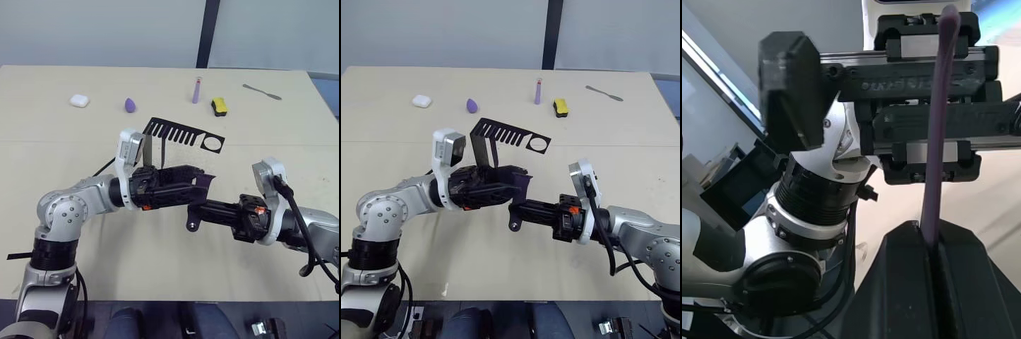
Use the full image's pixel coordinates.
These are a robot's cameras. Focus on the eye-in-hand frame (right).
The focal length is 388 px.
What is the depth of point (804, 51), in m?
0.116
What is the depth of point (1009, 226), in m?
0.316
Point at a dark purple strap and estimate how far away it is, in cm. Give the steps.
Location: (937, 124)
Edge pixels: (926, 240), (951, 5)
Span in pixels = sqrt((951 - 926)^2 + (240 - 5)^2) = 236 px
Real span ≈ 4.7 cm
Depth = focal length * real span / span in pixels = 388 * 4.7 / 236 = 7.7 cm
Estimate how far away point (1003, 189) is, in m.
0.357
